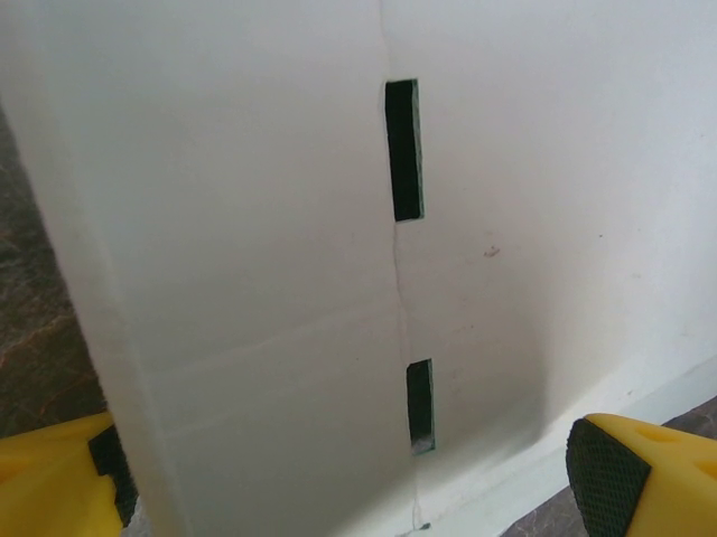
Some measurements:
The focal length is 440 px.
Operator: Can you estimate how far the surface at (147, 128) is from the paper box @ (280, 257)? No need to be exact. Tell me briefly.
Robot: roughly 1 inch
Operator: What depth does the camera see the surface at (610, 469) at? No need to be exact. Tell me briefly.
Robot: About 3 inches from the camera.
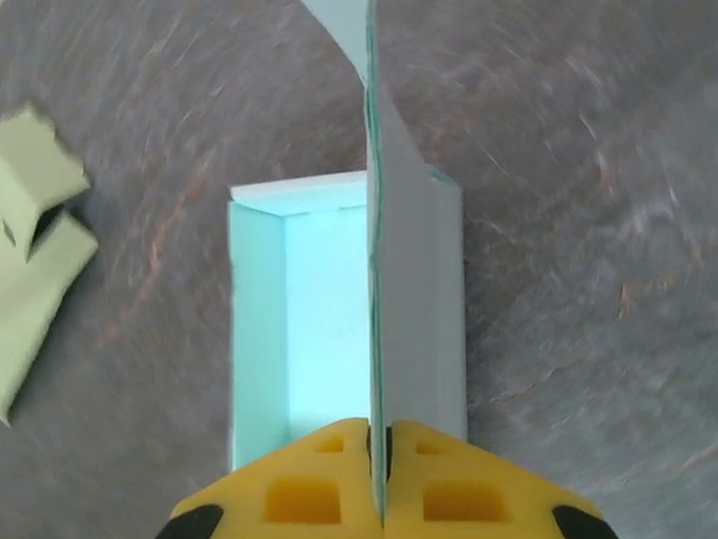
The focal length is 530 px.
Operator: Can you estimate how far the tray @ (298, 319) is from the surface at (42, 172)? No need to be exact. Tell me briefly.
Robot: roughly 10 inches
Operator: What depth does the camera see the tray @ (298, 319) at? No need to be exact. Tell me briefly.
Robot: About 11 inches from the camera.
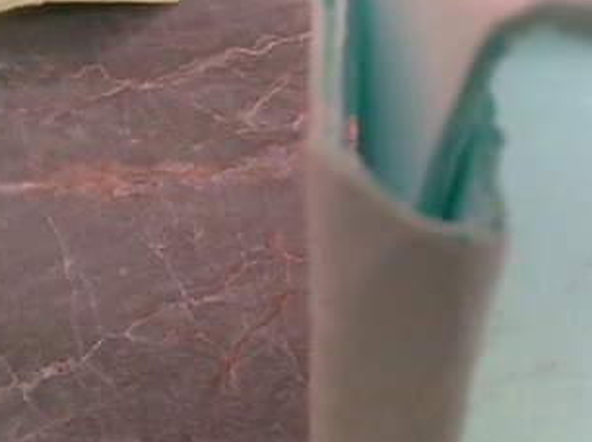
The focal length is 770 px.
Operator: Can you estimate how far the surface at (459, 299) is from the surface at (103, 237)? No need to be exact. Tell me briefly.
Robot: roughly 6 inches
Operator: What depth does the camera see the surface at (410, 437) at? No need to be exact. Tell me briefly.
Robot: About 2 inches from the camera.
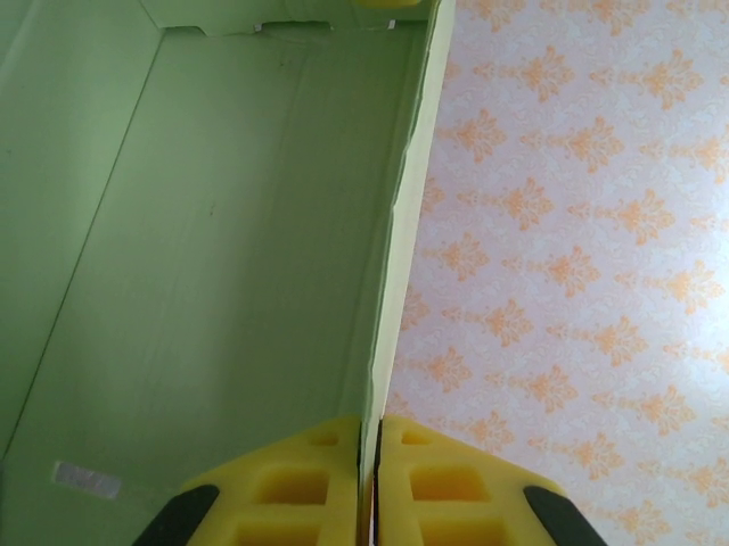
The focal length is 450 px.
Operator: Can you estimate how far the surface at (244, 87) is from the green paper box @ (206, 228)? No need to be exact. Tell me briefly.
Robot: roughly 2 inches
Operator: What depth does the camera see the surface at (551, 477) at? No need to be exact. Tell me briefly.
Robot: About 21 inches from the camera.
